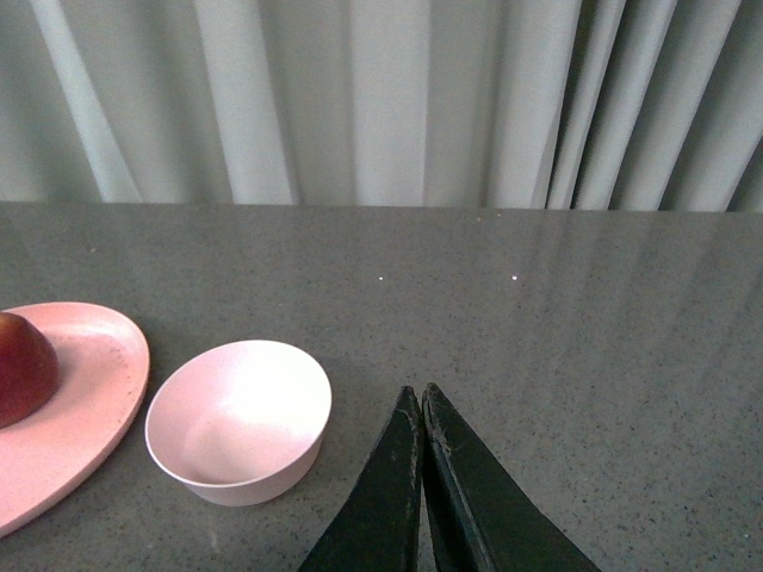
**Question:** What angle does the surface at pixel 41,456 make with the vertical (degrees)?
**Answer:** 89

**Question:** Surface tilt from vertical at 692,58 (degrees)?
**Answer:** 6

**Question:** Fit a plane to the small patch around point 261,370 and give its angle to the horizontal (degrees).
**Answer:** 66

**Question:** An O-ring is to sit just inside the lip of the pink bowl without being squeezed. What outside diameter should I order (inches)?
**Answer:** 5

